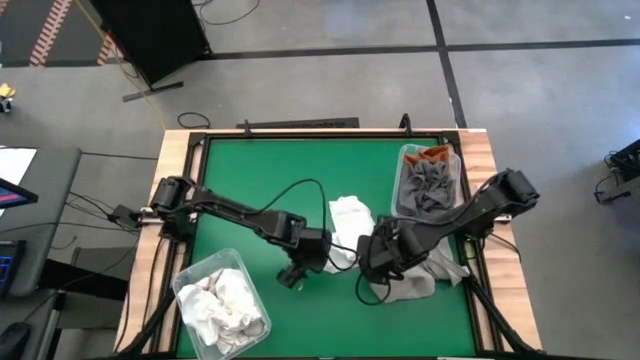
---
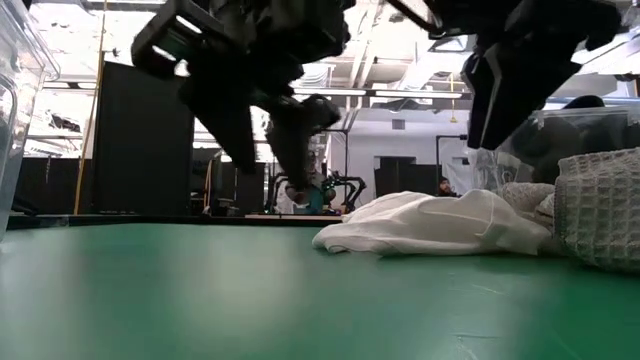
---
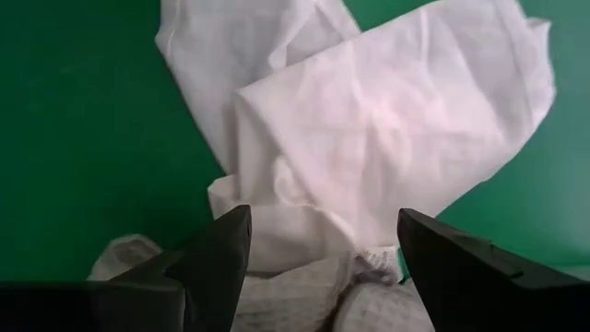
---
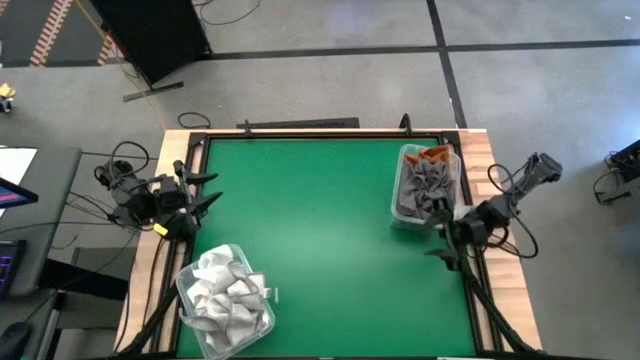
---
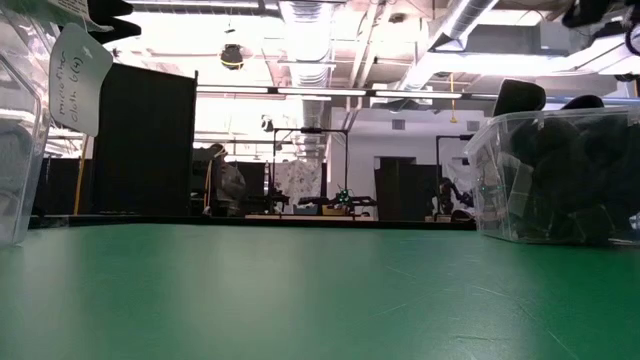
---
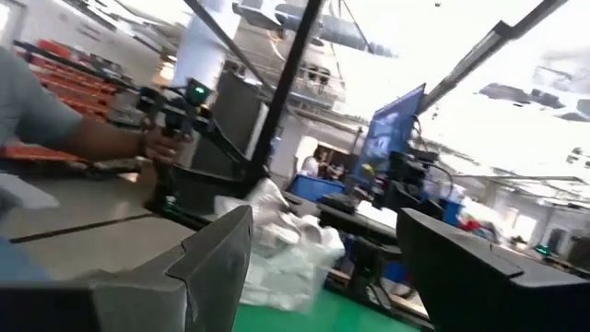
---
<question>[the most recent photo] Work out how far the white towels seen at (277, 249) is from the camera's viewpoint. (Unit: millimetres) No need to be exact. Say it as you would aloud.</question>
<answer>five hundred seventy-one millimetres</answer>
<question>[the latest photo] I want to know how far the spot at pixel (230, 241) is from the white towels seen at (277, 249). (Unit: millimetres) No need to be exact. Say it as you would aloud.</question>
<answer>five hundred ten millimetres</answer>
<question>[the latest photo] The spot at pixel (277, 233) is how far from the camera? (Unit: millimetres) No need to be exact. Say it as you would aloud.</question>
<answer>five hundred fifty-one millimetres</answer>
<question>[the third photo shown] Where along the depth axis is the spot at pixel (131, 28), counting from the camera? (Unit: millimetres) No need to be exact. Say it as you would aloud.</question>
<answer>one hundred seventy-six millimetres</answer>
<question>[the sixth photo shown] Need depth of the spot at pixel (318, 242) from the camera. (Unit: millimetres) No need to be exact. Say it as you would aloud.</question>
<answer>six hundred twenty-five millimetres</answer>
